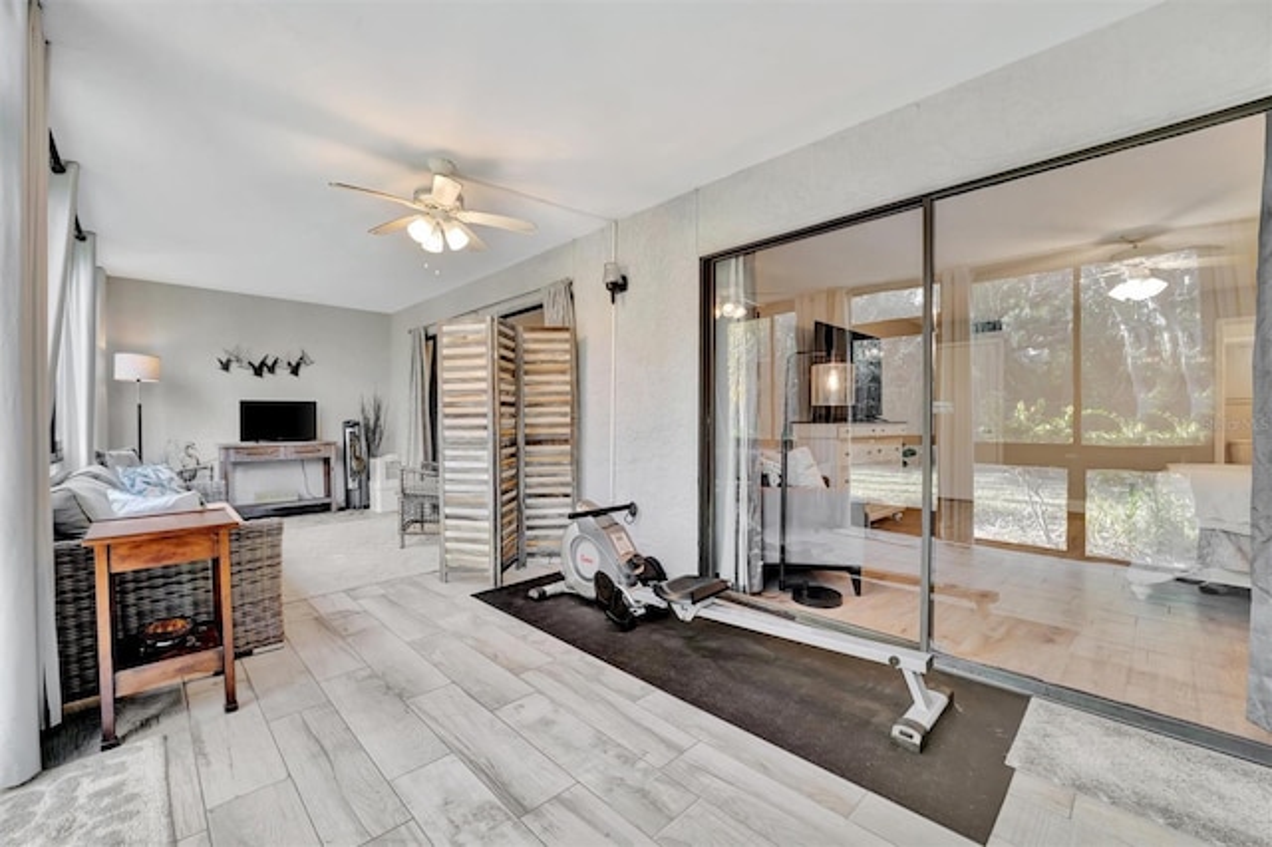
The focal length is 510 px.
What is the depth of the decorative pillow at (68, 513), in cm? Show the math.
Endpoints: (69, 488), (69, 539)
Real size: about 23.3 cm
Apparent size = 539 - 488 = 51 px
Depth = focal length * real size / apparent size = 510 * 23.3 / 51 = 233.0 cm
